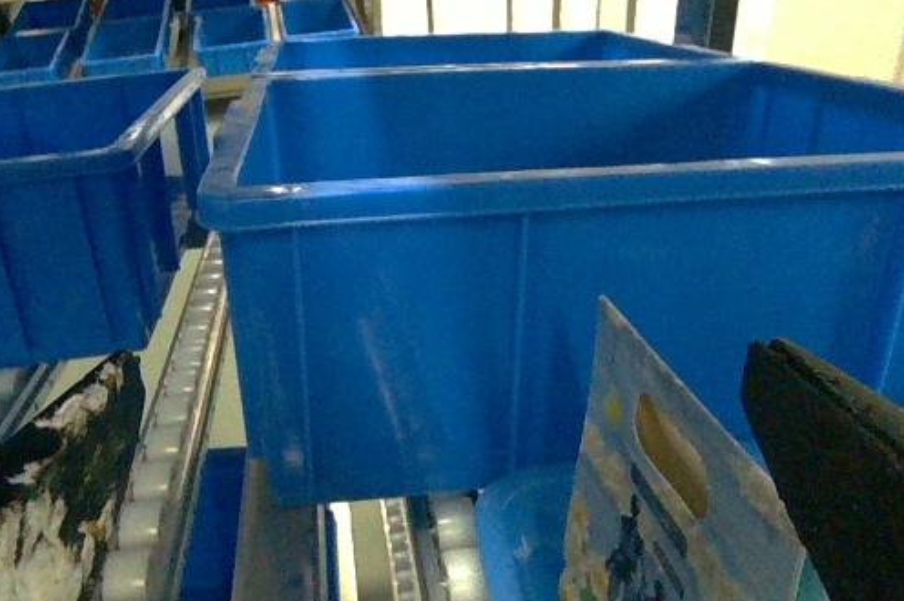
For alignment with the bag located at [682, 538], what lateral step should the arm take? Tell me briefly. About 3.0 inches right, I think.
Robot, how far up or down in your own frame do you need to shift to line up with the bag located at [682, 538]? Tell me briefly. Should be 4.8 inches down.
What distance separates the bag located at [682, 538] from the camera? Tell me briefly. 8.4 inches or so.
